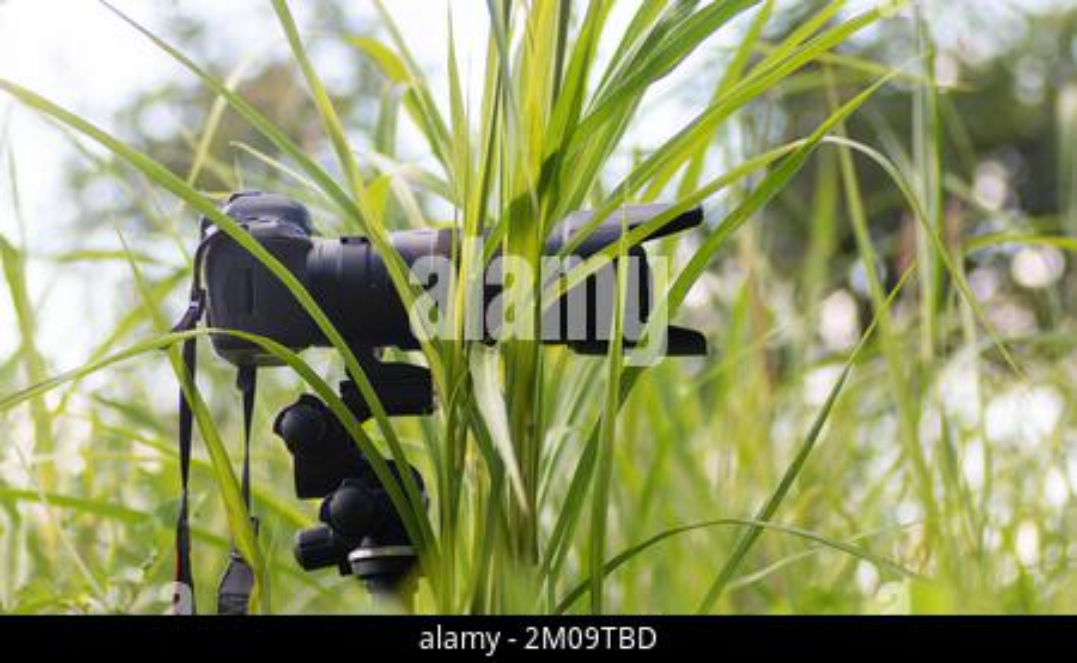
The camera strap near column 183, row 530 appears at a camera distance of 1.4 m.
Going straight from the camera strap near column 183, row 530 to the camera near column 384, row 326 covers 0.2 m.
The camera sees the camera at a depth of 1.4 m.
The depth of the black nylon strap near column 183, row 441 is 1.4 m.
